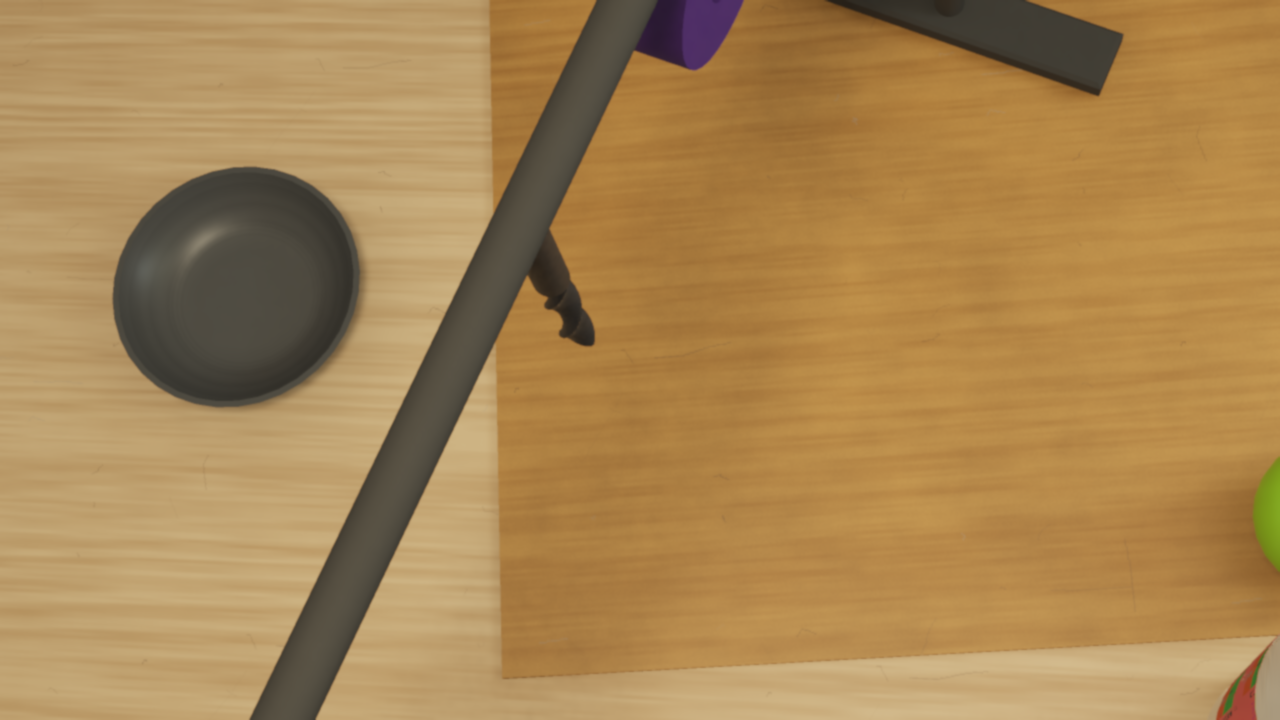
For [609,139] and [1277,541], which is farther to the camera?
[609,139]

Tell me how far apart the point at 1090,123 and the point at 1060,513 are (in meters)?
0.18

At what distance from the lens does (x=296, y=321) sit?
102.0 cm

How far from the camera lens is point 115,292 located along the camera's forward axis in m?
1.01

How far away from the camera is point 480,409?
1001mm

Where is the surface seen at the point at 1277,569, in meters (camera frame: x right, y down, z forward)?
(0.267, 0.088, 0.908)

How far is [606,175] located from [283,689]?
22.07 inches

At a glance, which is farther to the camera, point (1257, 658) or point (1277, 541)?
point (1277, 541)

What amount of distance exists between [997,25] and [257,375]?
38.1 cm

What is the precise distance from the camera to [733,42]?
3.400ft

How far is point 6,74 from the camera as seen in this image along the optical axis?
108.1 centimetres

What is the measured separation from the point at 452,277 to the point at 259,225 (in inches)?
3.84

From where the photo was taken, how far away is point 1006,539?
0.95 m

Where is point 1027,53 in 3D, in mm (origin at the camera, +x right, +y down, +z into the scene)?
(179, -142, 1004)

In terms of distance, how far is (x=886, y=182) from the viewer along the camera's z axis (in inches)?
39.64

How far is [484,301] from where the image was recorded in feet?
1.68

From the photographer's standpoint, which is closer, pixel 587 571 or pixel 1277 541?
pixel 1277 541
